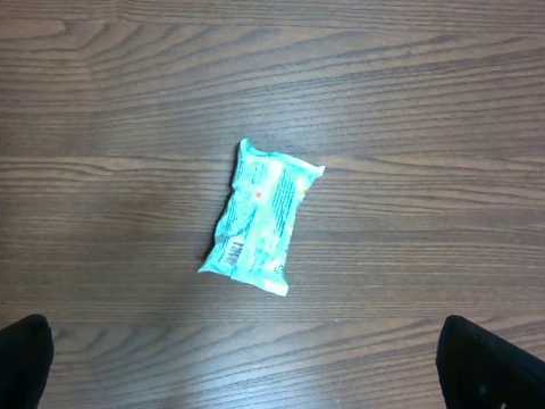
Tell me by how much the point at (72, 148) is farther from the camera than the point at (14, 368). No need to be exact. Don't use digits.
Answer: Twenty-five centimetres.
